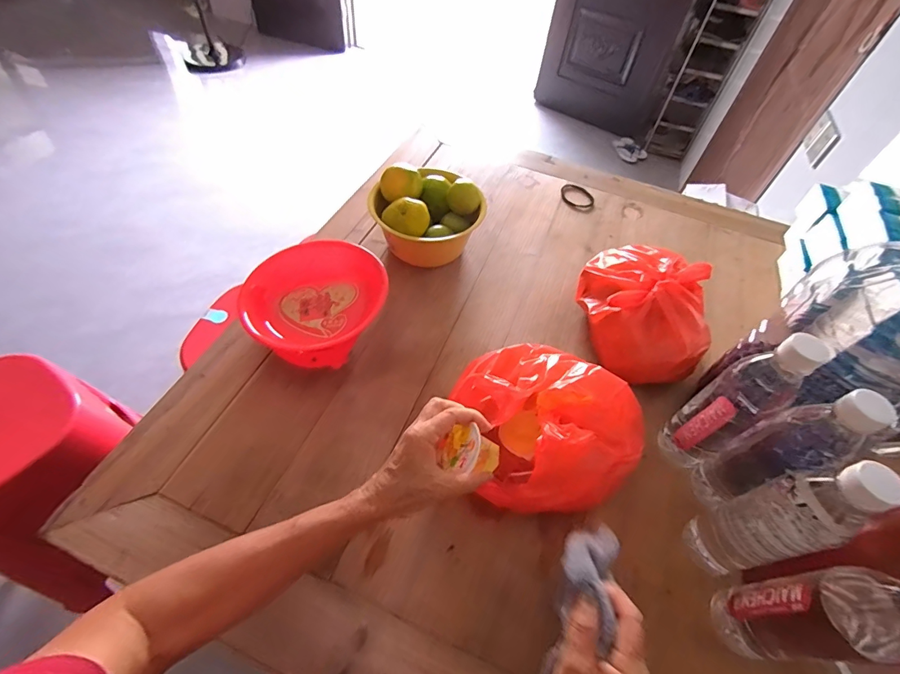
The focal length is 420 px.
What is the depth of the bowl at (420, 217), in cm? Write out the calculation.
Edge pixels: (368, 209), (487, 209)
True size ≈ 20.0 cm
Size in the image = 487 - 368 = 119 px
Depth = focal length × true size / size in the image = 420 × 20.0 / 119 = 70.6 cm
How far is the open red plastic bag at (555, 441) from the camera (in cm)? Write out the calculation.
Edge pixels: (448, 398), (637, 399)
True size ≈ 22.0 cm
Size in the image = √((637 - 448)² + (399 - 398)²) = 189 px
Depth = focal length × true size / size in the image = 420 × 22.0 / 189 = 48.9 cm
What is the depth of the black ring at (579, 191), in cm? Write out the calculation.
Edge pixels: (560, 191), (594, 204)
True size ≈ 7.4 cm
Size in the image = √((594 - 560)² + (204 - 191)²) = 36 px
Depth = focal length × true size / size in the image = 420 × 7.4 / 36 = 86.3 cm
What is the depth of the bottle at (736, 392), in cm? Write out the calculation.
Edge pixels: (662, 449), (825, 343)
True size ≈ 20.6 cm
Size in the image = √((825 - 662)² + (449 - 343)²) = 194 px
Depth = focal length × true size / size in the image = 420 × 20.6 / 194 = 44.6 cm
